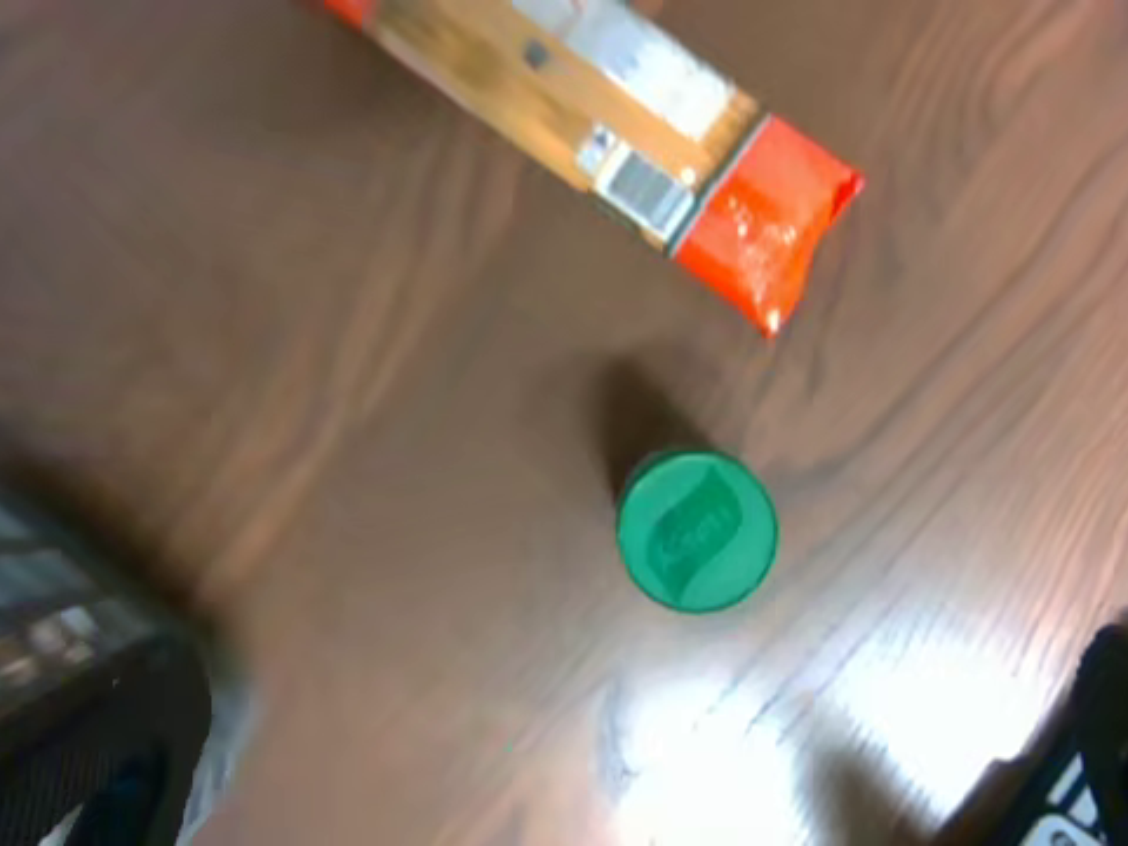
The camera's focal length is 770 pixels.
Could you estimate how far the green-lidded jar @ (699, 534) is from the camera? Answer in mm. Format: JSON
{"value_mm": 309}

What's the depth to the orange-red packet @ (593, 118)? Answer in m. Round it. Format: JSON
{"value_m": 0.36}

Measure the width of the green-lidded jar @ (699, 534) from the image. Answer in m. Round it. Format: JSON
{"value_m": 0.06}

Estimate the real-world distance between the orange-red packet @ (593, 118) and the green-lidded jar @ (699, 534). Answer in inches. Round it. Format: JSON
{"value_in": 8}

